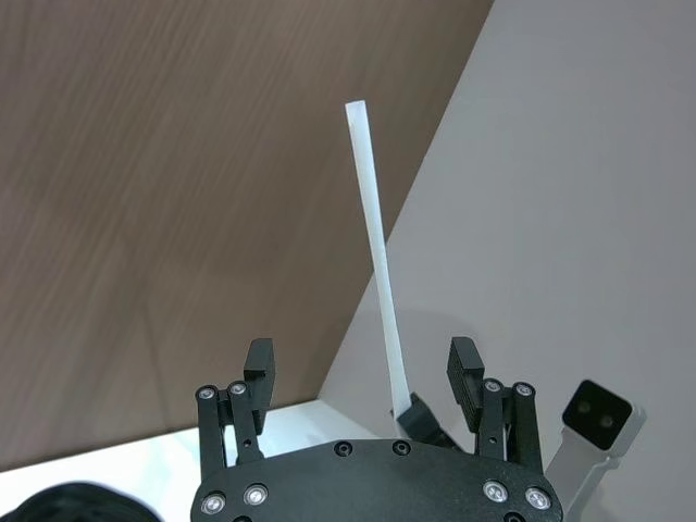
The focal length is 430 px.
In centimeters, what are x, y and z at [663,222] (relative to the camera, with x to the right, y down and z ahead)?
(39.1, -5.4, 52.6)

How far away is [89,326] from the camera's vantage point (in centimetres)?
33.4

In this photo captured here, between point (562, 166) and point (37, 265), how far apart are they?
60.9cm

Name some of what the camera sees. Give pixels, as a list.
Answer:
- straw [376, 249]

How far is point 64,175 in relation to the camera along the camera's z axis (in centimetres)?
27.1

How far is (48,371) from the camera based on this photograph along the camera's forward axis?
324 mm

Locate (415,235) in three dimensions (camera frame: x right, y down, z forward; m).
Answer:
(0.110, -0.050, 0.705)

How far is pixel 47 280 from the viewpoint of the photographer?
11.46 inches

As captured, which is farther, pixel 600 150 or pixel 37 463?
pixel 600 150

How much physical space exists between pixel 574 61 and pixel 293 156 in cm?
43.6

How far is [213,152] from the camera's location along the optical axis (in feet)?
1.178

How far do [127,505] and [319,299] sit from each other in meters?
0.424

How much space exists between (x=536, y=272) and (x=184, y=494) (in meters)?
0.513

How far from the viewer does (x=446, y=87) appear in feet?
2.131

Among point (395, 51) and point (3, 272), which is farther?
point (395, 51)

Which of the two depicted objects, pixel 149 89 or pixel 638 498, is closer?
pixel 149 89

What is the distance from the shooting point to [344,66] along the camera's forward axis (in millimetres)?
451

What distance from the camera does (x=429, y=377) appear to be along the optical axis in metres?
0.683
